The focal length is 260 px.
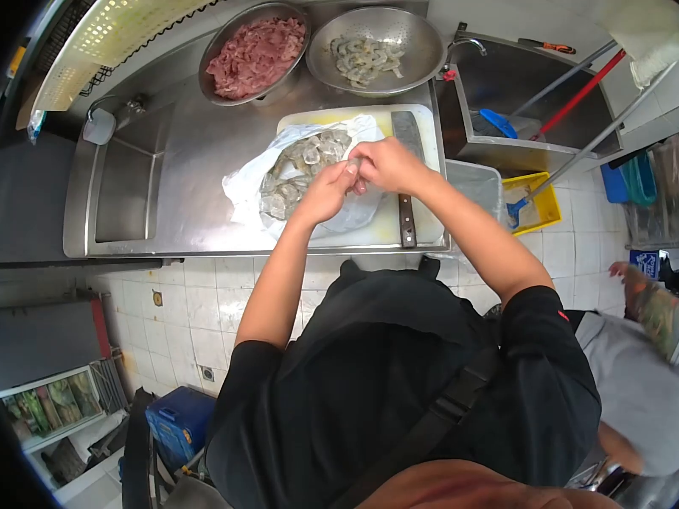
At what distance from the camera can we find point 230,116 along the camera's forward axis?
0.684m

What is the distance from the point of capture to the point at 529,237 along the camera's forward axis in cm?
129.2

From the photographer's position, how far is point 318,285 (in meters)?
1.444

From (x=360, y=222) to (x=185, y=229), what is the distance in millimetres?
514

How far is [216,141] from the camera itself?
68.5 cm

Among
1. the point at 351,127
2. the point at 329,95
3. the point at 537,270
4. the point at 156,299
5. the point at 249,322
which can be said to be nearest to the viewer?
the point at 537,270

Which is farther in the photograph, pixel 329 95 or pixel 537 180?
pixel 537 180

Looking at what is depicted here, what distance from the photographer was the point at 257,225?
586mm

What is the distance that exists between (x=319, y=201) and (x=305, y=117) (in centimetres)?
32.4

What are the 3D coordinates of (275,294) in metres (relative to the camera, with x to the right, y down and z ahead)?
(-0.096, 0.060, 0.380)

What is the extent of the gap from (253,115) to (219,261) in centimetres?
116.8

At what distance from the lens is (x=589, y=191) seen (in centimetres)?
116.7

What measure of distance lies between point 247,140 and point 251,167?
0.180m

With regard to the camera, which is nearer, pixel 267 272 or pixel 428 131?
pixel 267 272

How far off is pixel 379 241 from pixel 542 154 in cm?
93.1

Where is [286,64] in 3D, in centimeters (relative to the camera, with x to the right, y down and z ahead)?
(-14.0, -45.1, 49.6)

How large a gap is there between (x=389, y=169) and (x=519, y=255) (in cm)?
22.3

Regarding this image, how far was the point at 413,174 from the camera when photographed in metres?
0.349

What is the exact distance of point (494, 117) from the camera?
891 mm

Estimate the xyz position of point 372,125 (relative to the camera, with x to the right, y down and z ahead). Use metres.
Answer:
(0.067, -0.285, 0.522)

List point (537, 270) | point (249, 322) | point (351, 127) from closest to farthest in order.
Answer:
point (537, 270)
point (249, 322)
point (351, 127)

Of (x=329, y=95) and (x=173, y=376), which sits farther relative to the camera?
(x=173, y=376)

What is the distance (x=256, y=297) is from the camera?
39.1cm
